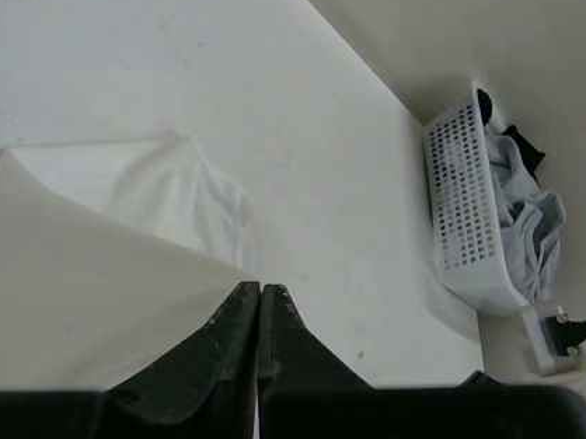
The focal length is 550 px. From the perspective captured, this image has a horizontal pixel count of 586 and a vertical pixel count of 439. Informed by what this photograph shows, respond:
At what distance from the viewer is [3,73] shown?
1.045 feet

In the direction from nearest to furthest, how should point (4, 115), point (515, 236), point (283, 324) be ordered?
1. point (283, 324)
2. point (4, 115)
3. point (515, 236)

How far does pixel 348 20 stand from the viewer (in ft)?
2.441

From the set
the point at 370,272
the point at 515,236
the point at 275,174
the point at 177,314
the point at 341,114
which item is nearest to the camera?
the point at 177,314

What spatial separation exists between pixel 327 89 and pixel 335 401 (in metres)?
0.650

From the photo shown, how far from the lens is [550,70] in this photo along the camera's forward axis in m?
0.832

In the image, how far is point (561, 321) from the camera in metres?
0.309

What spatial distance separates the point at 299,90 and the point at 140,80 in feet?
0.760

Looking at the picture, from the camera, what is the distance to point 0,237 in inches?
11.46

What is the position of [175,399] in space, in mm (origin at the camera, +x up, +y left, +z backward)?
(-25, 16, -74)

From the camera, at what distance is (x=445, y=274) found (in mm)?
777

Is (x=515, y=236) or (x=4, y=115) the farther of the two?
(x=515, y=236)

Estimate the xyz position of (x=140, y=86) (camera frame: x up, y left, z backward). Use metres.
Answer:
(0.100, 0.114, -0.408)

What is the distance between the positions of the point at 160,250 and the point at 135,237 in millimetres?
21

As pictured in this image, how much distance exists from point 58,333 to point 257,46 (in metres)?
0.363

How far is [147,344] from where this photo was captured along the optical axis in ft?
1.119

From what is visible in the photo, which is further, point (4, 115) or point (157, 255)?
point (157, 255)

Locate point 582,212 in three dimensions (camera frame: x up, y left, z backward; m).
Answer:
(0.011, -0.475, -0.907)

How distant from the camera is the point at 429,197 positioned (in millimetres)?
847

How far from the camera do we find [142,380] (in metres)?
0.081

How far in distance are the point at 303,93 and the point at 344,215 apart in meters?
0.142

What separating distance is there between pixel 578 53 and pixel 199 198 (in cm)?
64.9

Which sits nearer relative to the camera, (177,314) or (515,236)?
(177,314)
